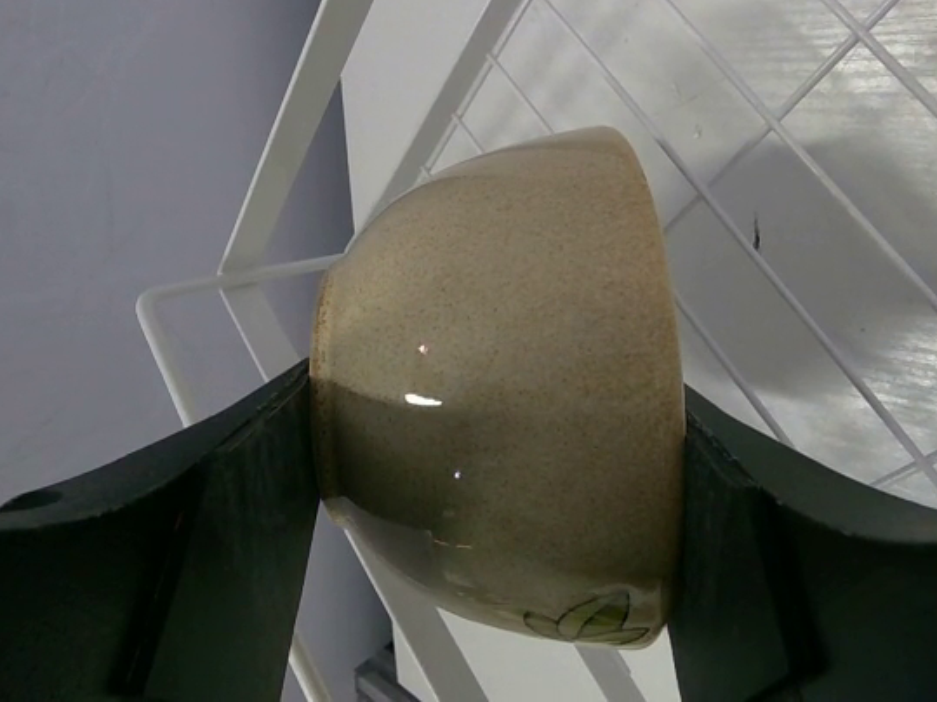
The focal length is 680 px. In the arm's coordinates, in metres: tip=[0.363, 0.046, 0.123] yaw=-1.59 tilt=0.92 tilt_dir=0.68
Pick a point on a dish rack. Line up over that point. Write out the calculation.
Dish rack: pixel (894, 228)
Where the gripper would land: (716, 286)
Error right in the image ~ 0.054 m
Error up in the image ~ 0.026 m
Image right, in the arm's axes = (cos(yaw), sin(yaw)) = (cos(-1.59), sin(-1.59)) = (-0.019, -1.000)
Image up, in the arm's axes = (-sin(yaw), cos(yaw)) = (1.000, -0.019)
Move = error right * image right + error up * image up = 0.054 * (-0.019, -1.000) + 0.026 * (1.000, -0.019) = (0.025, -0.054) m
Target = tip + move = (0.363, 0.046) + (0.025, -0.054) = (0.388, -0.008) m
Length of the move = sqrt(0.025**2 + (-0.054)**2) = 0.060 m
Already lined up (within 0.02 m)? 0.060 >= 0.02, so no
